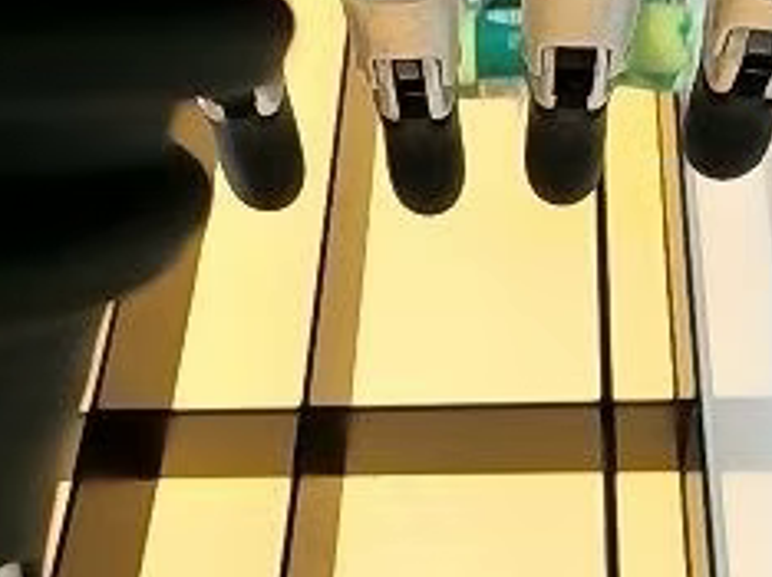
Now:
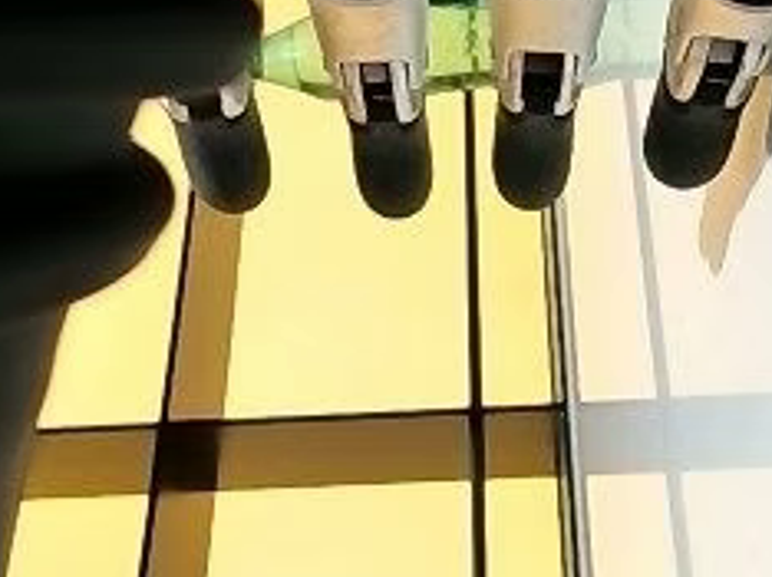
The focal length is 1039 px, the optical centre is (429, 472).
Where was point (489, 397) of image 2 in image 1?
[620, 390]
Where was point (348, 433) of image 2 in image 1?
[477, 424]
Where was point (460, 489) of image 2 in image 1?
[590, 479]
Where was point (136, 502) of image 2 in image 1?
[279, 485]
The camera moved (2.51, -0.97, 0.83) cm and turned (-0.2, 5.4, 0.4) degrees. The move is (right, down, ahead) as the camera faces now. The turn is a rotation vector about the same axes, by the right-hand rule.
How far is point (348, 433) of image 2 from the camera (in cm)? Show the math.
Match in image 1: (477, 424)
Lens distortion: small
Without the rotation = (477, 424) rotated by (0.2, -5.4, -0.4) degrees = (379, 420)
Disparity in x = 379 − 348 = 31 px
Pixels from centre = 379 − 429 = -50 px
Depth = (focal length × move right − pixels from centre × move ahead) ÷ disparity = (1039 × 2.51 − (-50) × 0.83) ÷ 31 = (2607.89 − (-41.5)) ÷ 31 = 2649.39 ÷ 31 = 85.5 cm
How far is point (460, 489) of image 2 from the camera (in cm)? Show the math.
Match in image 1: (590, 479)
Lens distortion: small
Without the rotation = (590, 479) rotated by (0.2, -5.4, -0.4) degrees = (491, 475)
Disparity in x = 491 − 460 = 31 px
Pixels from centre = 491 − 429 = 62 px
Depth = (focal length × move right − pixels from centre × move ahead) ÷ disparity = (1039 × 2.51 − 62 × 0.83) ÷ 31 = (2607.89 − 51.46) ÷ 31 = 2556.43 ÷ 31 = 82.5 cm
